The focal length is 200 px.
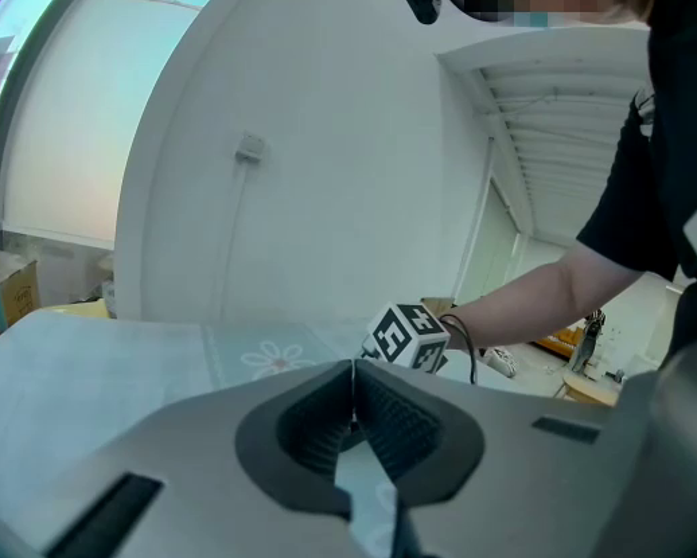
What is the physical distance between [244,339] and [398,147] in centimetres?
107.3

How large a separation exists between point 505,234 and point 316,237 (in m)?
3.552

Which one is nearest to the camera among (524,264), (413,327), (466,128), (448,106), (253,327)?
(413,327)

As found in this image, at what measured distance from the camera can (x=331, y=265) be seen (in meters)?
0.923

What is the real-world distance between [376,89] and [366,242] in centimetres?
75.7

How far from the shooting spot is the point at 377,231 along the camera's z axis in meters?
1.018

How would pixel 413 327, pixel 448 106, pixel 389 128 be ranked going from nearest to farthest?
pixel 413 327 → pixel 389 128 → pixel 448 106

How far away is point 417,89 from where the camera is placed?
2.729 feet

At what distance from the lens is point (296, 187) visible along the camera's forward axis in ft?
2.328

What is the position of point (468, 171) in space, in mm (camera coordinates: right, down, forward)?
(992, -872, 1380)

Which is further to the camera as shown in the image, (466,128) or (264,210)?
(466,128)

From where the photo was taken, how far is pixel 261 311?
2.633ft

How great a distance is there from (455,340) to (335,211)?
0.718m

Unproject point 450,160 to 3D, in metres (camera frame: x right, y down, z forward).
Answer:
(0.712, -0.820, 1.188)

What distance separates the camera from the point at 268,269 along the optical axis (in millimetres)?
760

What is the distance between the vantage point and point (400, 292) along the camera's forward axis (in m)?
1.312

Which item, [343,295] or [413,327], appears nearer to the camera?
[413,327]

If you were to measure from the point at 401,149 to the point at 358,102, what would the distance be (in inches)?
13.30

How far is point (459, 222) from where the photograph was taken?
4.989ft

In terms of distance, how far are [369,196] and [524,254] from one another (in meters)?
4.138

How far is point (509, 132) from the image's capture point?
147.0 cm

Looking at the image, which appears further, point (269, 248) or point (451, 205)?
point (451, 205)

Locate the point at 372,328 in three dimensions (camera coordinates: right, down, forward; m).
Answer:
(0.033, 0.070, 0.282)
